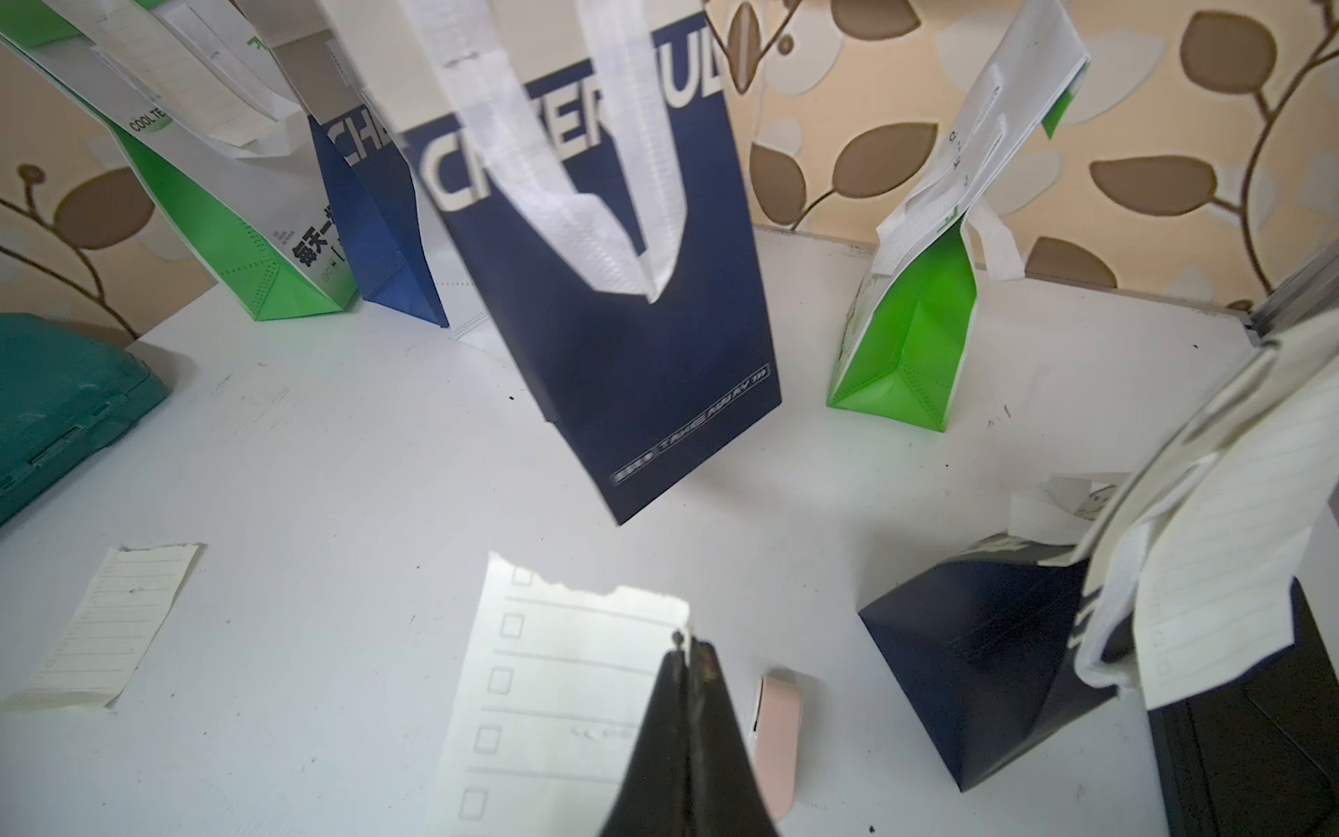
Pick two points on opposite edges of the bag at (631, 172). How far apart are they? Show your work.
Physical size ≈ 13.6 cm
Endpoints: (464, 265), (729, 118)
Size in pixels = √((729 − 464)² + (265 − 118)²) = 303 px
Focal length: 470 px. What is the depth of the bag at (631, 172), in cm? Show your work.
Distance from the camera = focal length × physical size / size in pixels = 470 × 13.6 / 303 = 21.1 cm
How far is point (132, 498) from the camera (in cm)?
40.5
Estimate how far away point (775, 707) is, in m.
0.295
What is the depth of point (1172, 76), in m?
0.408
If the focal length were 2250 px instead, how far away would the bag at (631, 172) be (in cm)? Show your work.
Distance from the camera = focal length × physical size / size in pixels = 2250 × 13.6 / 303 = 101.0 cm
